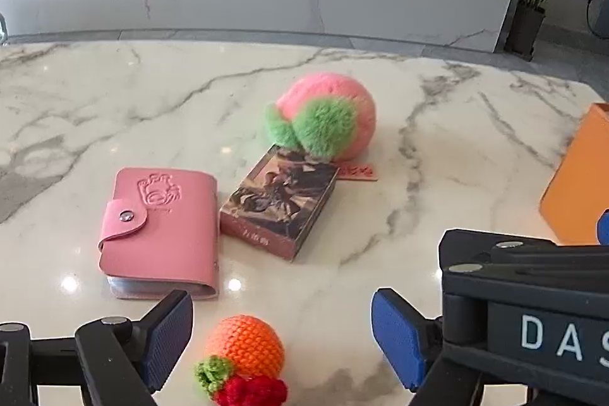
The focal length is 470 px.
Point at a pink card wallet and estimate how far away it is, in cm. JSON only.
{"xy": [160, 233], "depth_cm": 29.6}
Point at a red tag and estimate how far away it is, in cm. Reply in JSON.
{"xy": [356, 171], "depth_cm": 39.4}
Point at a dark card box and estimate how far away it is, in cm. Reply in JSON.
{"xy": [279, 203], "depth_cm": 32.4}
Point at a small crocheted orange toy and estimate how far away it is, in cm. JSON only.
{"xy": [247, 363], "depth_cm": 22.1}
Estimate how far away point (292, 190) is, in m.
0.336
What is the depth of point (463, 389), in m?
0.075
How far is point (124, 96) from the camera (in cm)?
45.0
